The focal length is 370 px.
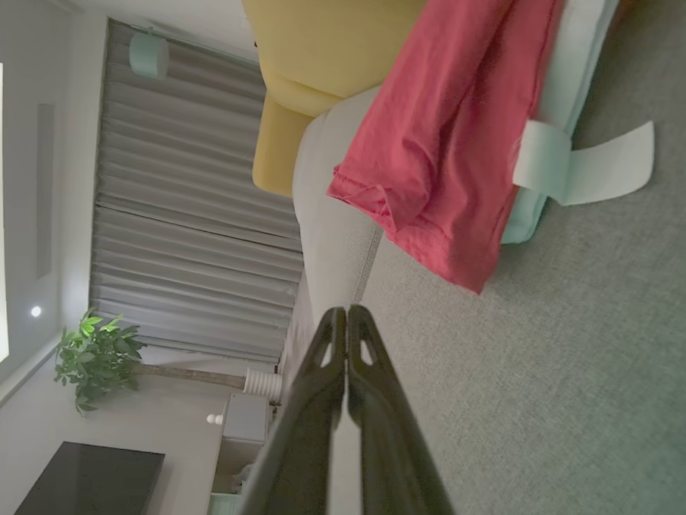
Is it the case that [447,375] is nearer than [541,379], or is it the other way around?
[541,379]

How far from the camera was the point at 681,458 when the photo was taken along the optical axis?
0.325 feet

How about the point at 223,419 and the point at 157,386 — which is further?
the point at 157,386

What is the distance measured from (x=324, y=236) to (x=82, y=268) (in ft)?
12.259

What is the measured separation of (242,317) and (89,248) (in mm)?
1587

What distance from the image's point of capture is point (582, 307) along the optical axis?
5.59 inches

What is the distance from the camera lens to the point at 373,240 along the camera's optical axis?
0.593 meters

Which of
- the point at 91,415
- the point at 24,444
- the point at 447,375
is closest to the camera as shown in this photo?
the point at 447,375

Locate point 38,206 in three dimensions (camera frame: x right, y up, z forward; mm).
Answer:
(-2588, 433, 3154)

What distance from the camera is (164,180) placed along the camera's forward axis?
3.529 metres

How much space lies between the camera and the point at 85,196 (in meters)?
3.426

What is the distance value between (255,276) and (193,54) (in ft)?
6.708

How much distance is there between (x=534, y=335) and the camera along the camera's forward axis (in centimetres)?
16.0

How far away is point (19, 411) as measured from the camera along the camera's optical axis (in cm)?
273.9

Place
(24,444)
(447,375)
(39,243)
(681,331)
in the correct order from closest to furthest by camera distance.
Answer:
(681,331) → (447,375) → (24,444) → (39,243)

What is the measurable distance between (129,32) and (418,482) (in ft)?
13.342

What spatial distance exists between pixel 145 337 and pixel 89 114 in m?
2.190

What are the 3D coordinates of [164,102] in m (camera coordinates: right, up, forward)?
(-1.557, 1.354, 3.355)

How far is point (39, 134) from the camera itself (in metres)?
2.993

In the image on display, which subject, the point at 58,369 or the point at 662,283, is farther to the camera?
the point at 58,369

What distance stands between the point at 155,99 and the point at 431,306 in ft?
12.446

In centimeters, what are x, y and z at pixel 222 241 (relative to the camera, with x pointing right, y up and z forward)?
(-120.4, 15.5, 375.9)

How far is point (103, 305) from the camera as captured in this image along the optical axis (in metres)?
3.786
